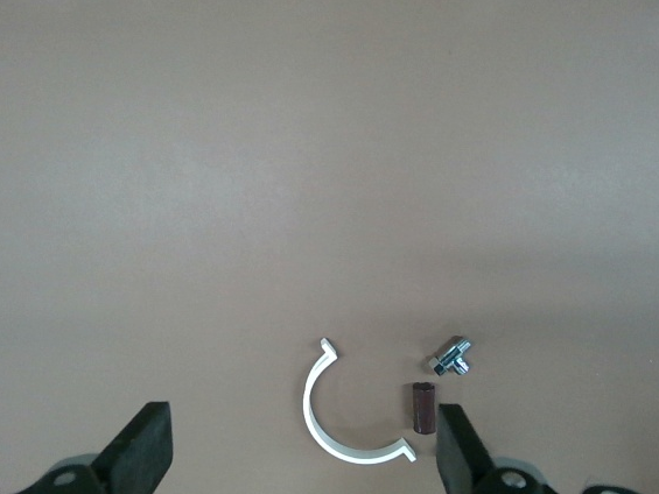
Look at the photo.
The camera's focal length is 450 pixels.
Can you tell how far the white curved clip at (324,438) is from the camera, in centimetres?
60.0 centimetres.
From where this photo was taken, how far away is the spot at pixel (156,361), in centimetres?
61.0 centimetres.
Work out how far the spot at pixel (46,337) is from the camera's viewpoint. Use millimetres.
612 millimetres.
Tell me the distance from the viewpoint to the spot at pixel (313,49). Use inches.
22.9 inches.
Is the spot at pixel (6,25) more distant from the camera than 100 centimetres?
No.
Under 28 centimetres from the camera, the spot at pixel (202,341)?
No.
